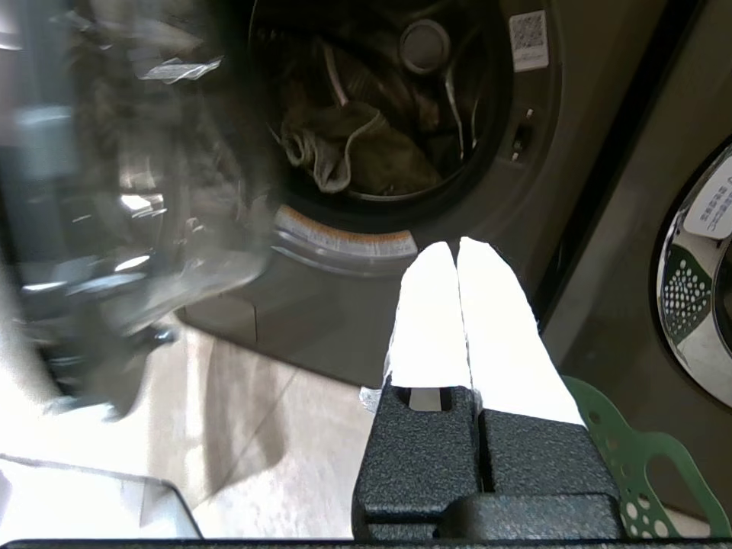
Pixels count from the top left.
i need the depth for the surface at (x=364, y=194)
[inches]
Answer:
33.1 in
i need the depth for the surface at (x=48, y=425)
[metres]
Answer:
0.881 m
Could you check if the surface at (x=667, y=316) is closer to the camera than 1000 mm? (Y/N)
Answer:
Y
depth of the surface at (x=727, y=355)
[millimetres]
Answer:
619 mm
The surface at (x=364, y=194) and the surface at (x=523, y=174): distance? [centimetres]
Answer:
28.7 cm
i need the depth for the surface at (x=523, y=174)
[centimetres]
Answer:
65.1 cm
